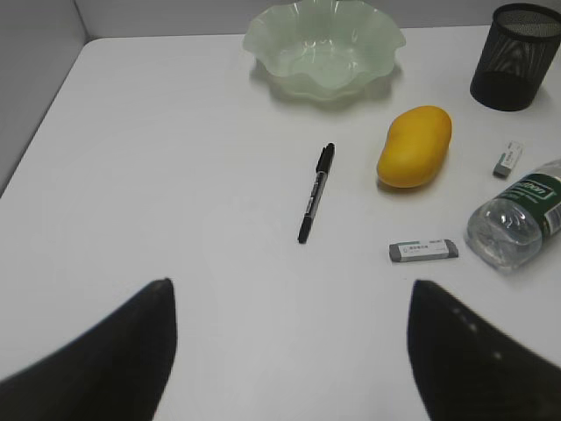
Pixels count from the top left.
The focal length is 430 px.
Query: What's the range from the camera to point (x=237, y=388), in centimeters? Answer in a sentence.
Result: From where the picture was taken, point (x=237, y=388) is about 33.4 cm away.
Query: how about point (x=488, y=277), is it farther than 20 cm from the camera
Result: yes
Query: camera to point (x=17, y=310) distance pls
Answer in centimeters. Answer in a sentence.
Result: Point (x=17, y=310) is at a depth of 37.5 cm.
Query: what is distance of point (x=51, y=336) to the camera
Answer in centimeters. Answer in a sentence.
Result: The distance from the camera to point (x=51, y=336) is 35.8 cm.
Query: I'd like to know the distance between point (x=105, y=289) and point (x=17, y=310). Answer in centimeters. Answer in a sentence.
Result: The distance from point (x=105, y=289) to point (x=17, y=310) is 7.3 cm.
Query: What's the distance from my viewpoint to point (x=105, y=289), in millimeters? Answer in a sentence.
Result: From the viewpoint of this photo, point (x=105, y=289) is 390 mm away.
